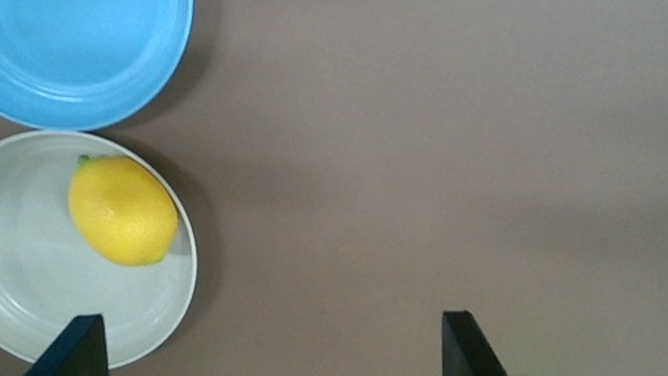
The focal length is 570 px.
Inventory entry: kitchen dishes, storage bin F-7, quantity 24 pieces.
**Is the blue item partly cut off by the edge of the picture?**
Yes, the blue item runs out of the picture at the top left.

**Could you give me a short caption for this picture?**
Lemon in a white dish

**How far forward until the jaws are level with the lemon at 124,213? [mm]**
212

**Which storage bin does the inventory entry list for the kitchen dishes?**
The entry lists storage bin F-7.

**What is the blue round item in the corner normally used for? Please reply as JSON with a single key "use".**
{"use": "holding or serving food"}

